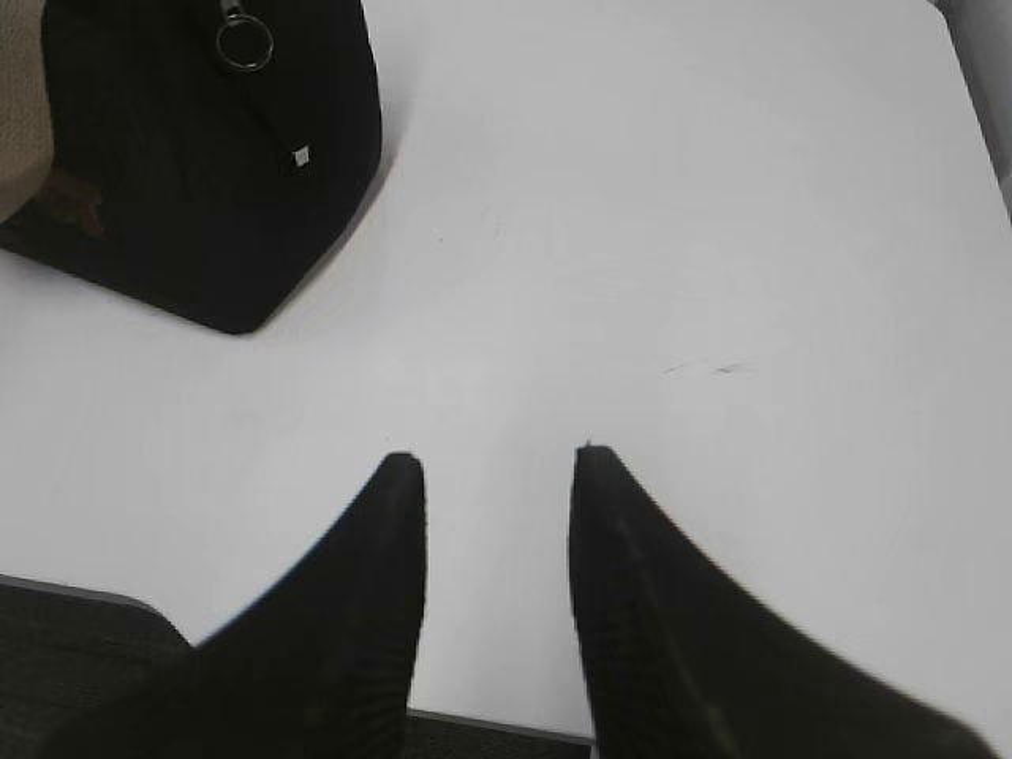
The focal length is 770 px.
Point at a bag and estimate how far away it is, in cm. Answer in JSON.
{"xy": [204, 160], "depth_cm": 33.7}
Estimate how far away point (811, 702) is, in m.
0.06
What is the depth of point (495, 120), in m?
0.51
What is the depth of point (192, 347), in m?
0.40
